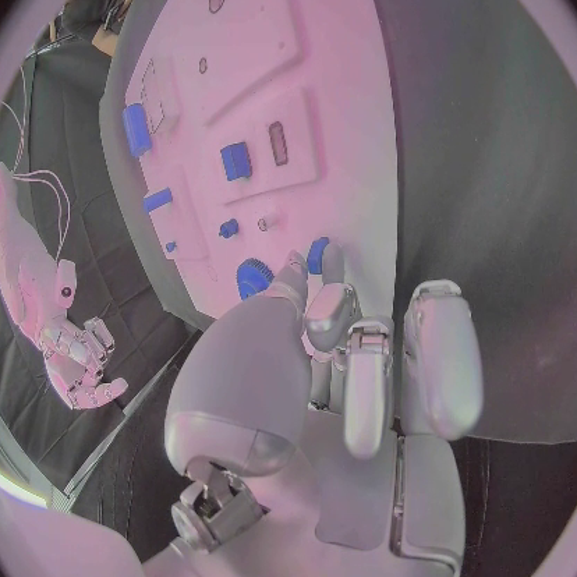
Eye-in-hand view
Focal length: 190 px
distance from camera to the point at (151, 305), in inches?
Roughly 38.6in from the viewpoint.
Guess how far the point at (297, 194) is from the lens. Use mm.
The depth is 138mm.
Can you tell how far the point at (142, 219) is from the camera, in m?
0.369m, roughly.
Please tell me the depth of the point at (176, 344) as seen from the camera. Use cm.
It's 117.4cm away.
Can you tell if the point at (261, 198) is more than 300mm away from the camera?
nope
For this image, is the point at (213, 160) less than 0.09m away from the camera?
nope
